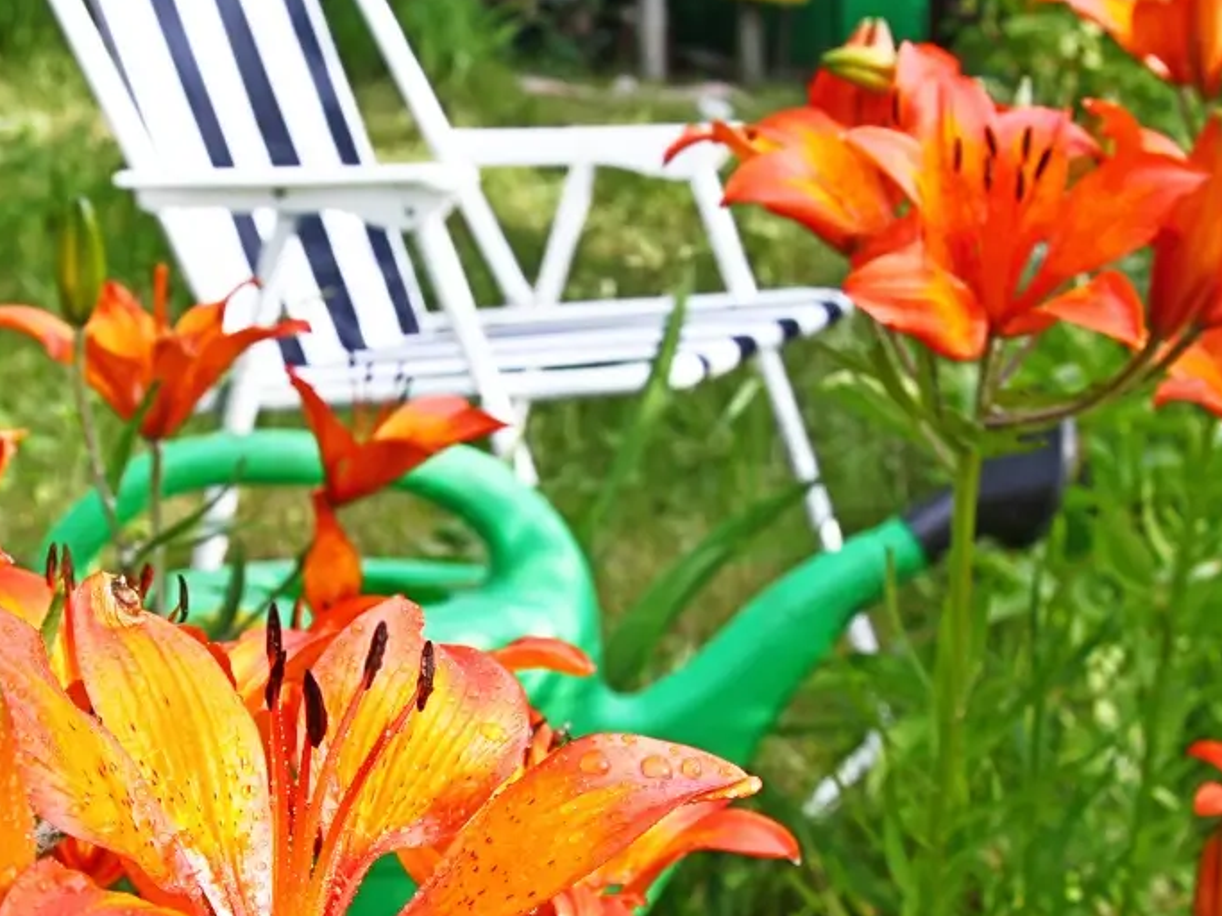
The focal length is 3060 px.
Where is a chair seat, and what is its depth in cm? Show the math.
Pixel: (584, 344)
Endpoints: (274, 387), (845, 313)
Size in pixels = sqrt((845 - 274)^2 + (387 - 313)^2) = 576 px
Real size ≈ 47.7 cm
Depth = focal length * real size / size in pixels = 3060 * 47.7 / 576 = 253.4 cm
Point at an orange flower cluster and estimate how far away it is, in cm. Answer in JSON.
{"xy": [1033, 213], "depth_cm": 104.0}
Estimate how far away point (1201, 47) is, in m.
1.406
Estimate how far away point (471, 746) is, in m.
0.742
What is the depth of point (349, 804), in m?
0.733
